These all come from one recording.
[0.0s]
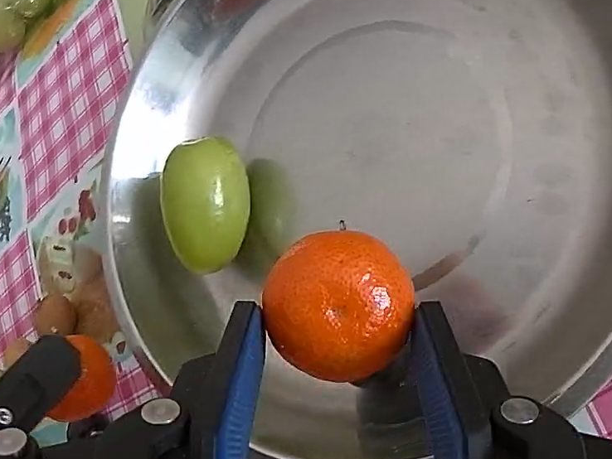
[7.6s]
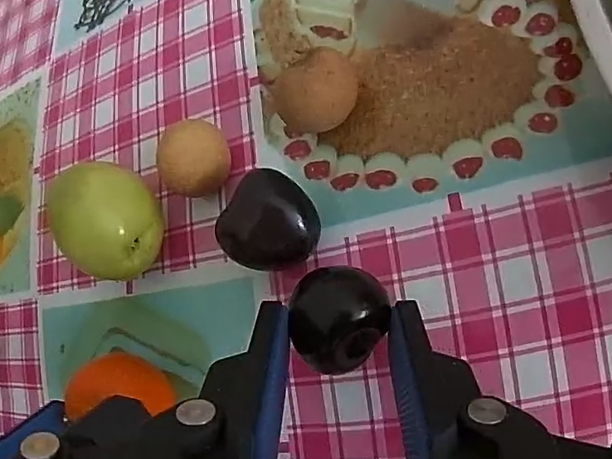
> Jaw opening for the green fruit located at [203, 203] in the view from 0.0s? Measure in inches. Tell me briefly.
I'd put it at 1.4 inches.
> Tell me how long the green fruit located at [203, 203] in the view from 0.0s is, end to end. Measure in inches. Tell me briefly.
I'd guess 2.1 inches.
